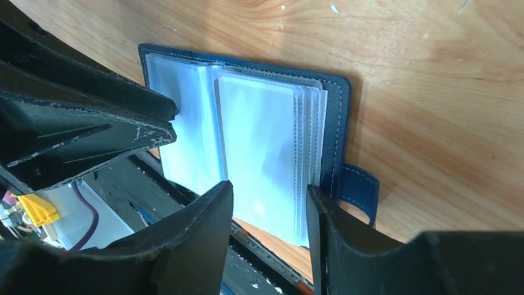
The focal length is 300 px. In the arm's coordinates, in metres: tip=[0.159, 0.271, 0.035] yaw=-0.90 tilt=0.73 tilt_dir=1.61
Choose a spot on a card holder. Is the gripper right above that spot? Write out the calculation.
Card holder: at (348, 184)
Going straight down, the gripper lands at: (281, 179)
Gap right in the image ≈ 0.034 m
Gap up in the image ≈ 0.006 m
Image right, in the arm's axes = (cos(yaw), sin(yaw)) = (cos(-0.90), sin(-0.90)) = (0.622, -0.783)
Image up, in the arm's axes = (-sin(yaw), cos(yaw)) = (0.783, 0.622)
Move = gap right * image right + gap up * image up = 0.034 * (0.622, -0.783) + 0.006 * (0.783, 0.622) = (0.026, -0.023) m
Target = tip + move = (0.159, 0.271) + (0.026, -0.023) = (0.185, 0.248) m
Distance to move = sqrt(0.026^2 + (-0.023)^2) = 0.035 m
Lined up (within 0.02 m)? 0.035 >= 0.02, so no
